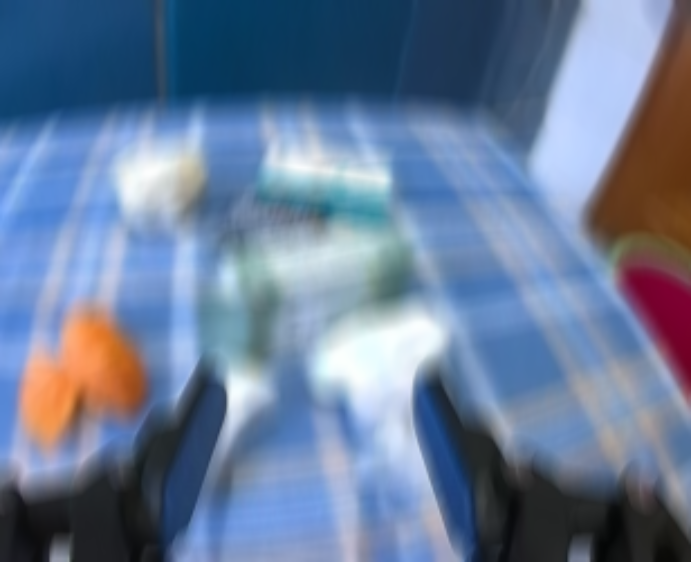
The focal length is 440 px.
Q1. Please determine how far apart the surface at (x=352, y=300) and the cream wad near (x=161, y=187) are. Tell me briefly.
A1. They're about 5.1 inches apart.

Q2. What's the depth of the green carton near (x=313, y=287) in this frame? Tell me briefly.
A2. Its depth is about 7.3 inches.

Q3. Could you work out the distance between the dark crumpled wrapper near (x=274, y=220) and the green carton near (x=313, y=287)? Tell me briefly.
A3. It comes to 2.6 inches.

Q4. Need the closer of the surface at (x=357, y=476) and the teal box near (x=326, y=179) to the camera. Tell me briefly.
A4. The surface at (x=357, y=476) is nearer the lens.

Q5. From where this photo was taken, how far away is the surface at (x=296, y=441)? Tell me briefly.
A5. Somewhere near 7.4 inches.

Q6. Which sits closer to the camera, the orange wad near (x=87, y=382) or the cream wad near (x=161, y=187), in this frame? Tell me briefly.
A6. The orange wad.

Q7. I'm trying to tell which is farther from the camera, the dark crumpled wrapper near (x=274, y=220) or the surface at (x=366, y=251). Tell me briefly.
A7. The dark crumpled wrapper near (x=274, y=220) is farther.

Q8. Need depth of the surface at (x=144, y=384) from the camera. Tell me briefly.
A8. About 7.2 inches from the camera.

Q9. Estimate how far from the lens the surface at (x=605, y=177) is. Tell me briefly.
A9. Approximately 46.9 inches.

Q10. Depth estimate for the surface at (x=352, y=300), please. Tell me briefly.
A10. Around 8.0 inches.

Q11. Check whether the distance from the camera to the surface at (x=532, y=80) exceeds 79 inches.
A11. No.

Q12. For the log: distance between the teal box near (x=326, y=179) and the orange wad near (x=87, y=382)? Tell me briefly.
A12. ~7.8 inches

